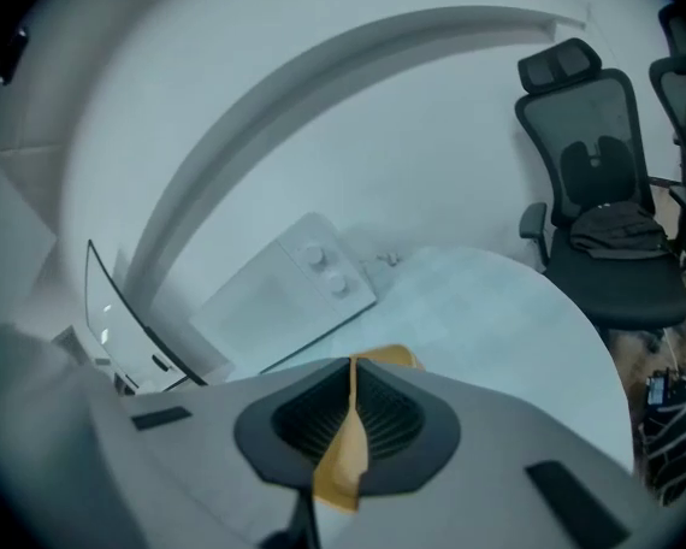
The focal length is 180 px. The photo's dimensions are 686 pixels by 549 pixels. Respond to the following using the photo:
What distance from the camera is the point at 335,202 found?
67.3 centimetres

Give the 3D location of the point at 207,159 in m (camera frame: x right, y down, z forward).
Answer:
(-0.564, -0.465, 0.583)

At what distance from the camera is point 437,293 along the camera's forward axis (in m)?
0.32

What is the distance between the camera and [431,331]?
0.26m

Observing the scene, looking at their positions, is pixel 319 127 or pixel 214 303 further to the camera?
pixel 319 127

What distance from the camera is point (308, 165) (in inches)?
24.66

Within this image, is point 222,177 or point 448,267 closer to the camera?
point 448,267

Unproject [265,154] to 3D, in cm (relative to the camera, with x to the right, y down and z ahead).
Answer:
(-31.2, -46.8, 61.6)

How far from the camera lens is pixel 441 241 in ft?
2.28

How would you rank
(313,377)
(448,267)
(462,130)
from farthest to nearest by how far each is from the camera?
(462,130)
(448,267)
(313,377)

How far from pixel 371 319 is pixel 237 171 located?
0.77 m

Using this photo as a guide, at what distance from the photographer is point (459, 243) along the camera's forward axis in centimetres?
69.3

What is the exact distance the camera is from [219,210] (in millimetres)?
708

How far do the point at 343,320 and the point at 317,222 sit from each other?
233mm

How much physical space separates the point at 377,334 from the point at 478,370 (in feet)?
0.65

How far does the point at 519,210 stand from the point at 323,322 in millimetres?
981

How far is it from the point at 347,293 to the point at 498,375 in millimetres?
310

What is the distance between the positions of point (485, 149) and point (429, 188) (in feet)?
1.07

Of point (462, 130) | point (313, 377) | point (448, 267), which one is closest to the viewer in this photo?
point (313, 377)

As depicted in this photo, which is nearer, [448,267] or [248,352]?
[448,267]

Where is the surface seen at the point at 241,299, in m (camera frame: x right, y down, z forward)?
(-0.237, 0.057, 0.397)

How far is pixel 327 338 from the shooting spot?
1.436 ft

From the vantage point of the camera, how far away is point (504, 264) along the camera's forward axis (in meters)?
0.25
